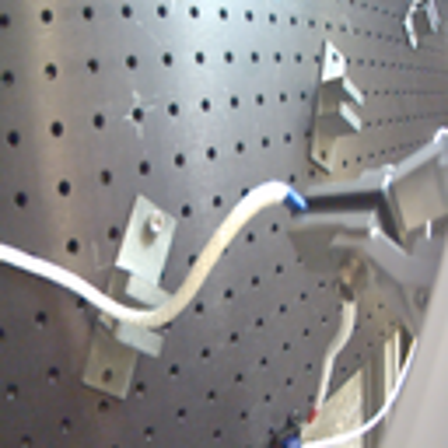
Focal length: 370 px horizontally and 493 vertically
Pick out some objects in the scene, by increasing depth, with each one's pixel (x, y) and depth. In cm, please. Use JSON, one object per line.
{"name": "silver metal bracket", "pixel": [110, 365], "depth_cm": 20.0}
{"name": "silver metal bracket", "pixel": [334, 113], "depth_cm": 28.9}
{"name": "silver metal bracket", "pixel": [421, 15], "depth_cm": 41.9}

